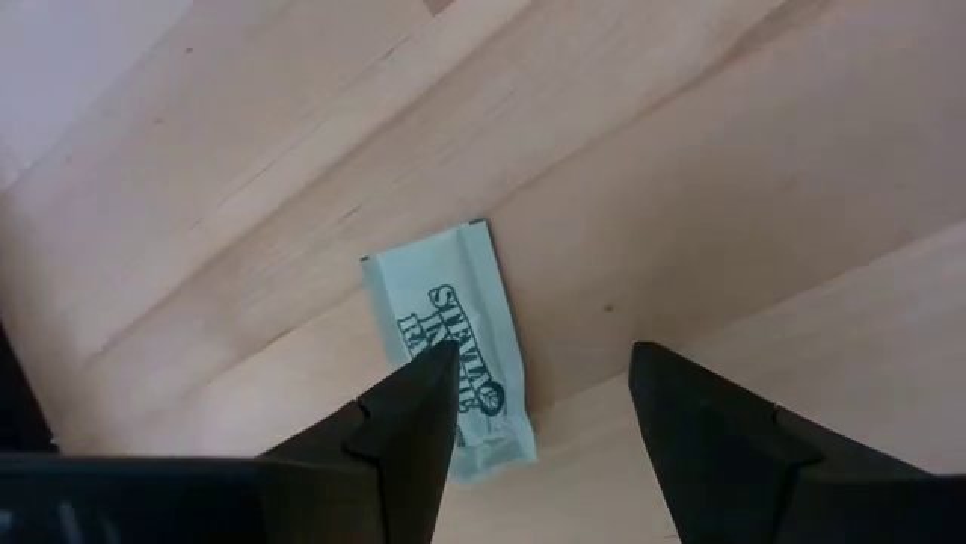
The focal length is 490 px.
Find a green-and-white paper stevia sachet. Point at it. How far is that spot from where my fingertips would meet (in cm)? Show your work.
Where the fingertips would meet: pixel (532, 362), depth ≈ 11.0 cm
Green-and-white paper stevia sachet: pixel (433, 284), depth ≈ 12.6 cm
Ahead = object depth - fingertip depth = 12.6 - 11.0 = 1.6 cm
Right of the fingertips ≈ -2.4 cm
Down from the fingertips ≈ -1.7 cm
Total distance = sqrt(ahead^2 + right^2 + down^2) = sqrt(1.6^2 + (-2.4)^2 + (-1.7)^2) = 3.3 cm
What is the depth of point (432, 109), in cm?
12.4
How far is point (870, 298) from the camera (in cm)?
10.1
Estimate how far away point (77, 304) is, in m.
0.158
